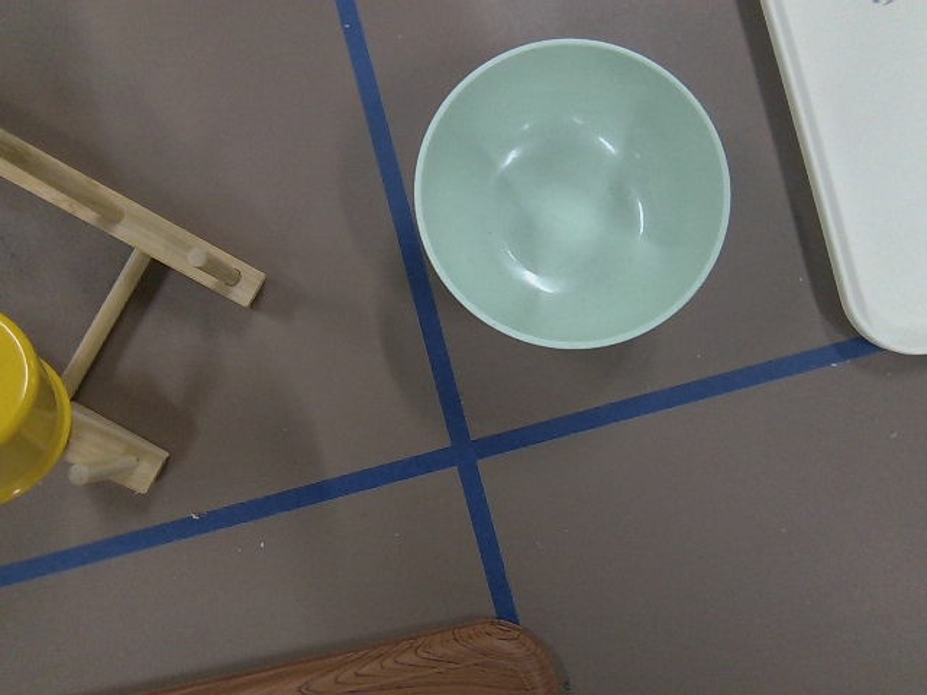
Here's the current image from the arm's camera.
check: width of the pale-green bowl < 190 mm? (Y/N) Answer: Y.
